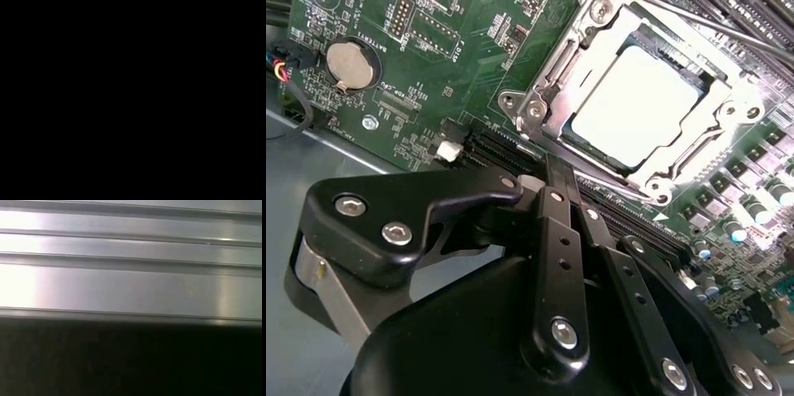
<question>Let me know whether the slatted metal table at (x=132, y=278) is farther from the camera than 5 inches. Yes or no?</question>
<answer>Yes.</answer>
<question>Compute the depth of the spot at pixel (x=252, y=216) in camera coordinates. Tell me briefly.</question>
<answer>8.2 inches or so.</answer>
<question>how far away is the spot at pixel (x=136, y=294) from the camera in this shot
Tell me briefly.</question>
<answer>Close to 8.0 inches.</answer>
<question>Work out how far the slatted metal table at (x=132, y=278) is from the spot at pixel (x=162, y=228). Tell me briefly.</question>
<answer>The distance is about 1.7 inches.</answer>
